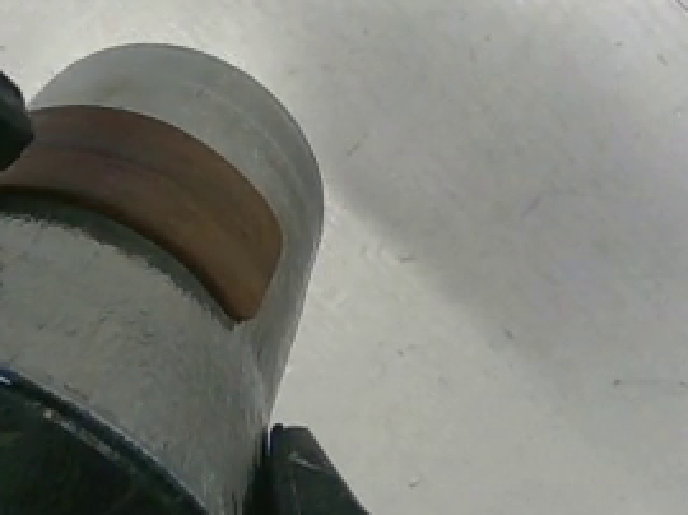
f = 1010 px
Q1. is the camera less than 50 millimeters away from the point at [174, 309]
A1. no

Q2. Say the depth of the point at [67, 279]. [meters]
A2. 0.114

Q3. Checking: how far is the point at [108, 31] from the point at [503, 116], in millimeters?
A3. 119

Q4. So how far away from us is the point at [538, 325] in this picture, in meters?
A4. 0.299

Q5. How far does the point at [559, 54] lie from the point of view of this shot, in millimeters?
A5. 282

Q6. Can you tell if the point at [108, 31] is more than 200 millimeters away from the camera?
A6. yes

